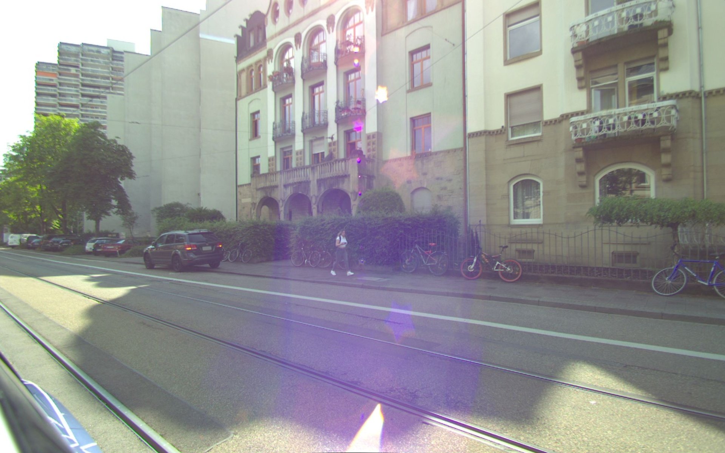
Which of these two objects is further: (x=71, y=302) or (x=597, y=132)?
(x=597, y=132)

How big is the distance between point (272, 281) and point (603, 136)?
1230 centimetres

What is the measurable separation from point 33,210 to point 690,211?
6897 cm

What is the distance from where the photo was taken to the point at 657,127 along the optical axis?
1239cm

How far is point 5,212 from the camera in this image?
194 feet

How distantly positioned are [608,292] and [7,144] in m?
58.5

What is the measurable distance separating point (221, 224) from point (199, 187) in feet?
76.5

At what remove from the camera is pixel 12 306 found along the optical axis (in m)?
8.28

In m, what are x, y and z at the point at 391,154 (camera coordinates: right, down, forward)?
(1.87, -3.77, 20.54)

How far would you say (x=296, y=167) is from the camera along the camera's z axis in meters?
25.0

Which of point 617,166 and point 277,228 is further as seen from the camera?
point 277,228

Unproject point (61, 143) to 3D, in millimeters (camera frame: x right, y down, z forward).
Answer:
(-34128, -9160, 43577)

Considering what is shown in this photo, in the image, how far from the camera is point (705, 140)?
1225 cm

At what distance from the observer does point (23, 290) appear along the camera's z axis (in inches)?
427

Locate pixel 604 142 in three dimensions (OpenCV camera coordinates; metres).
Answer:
(8.62, -2.79, 13.12)

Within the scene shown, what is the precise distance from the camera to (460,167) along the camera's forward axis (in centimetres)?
1788

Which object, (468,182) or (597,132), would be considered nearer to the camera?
(597,132)

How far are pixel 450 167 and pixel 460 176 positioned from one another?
2.19 feet

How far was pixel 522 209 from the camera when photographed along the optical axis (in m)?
16.8

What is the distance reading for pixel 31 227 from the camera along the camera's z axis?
67453mm

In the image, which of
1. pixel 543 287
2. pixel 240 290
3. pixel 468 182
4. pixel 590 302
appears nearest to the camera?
pixel 590 302

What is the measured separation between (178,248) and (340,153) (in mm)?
10758

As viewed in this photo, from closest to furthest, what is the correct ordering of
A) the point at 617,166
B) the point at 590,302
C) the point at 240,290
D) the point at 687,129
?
1. the point at 590,302
2. the point at 240,290
3. the point at 687,129
4. the point at 617,166
